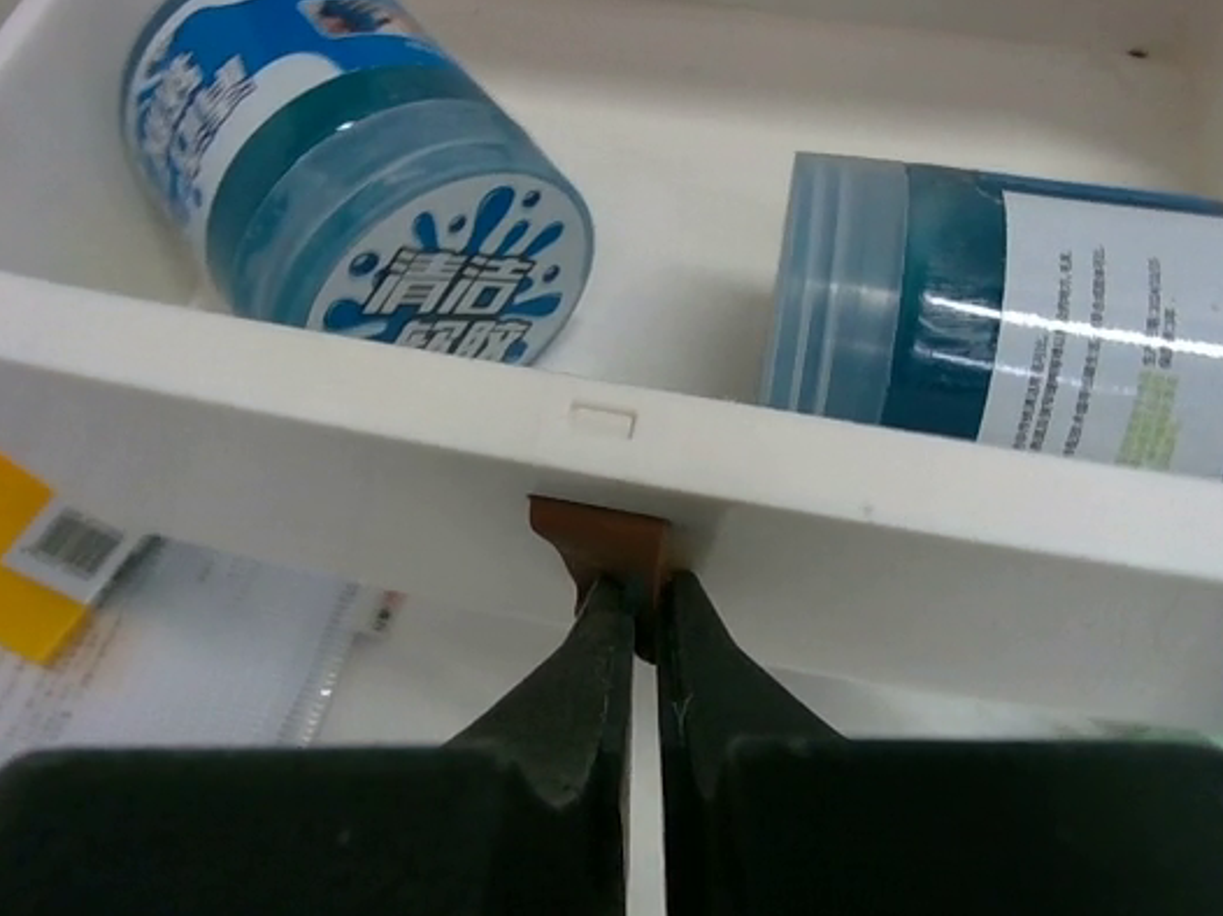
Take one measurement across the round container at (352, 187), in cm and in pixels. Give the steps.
Real size: about 6.4 cm
Edge pixels: (227, 301), (461, 71)
Apparent size = sqrt((461 - 227)^2 + (301 - 71)^2) = 328 px
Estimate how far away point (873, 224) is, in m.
0.152
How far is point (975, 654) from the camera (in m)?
0.156
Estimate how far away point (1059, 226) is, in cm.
14.9
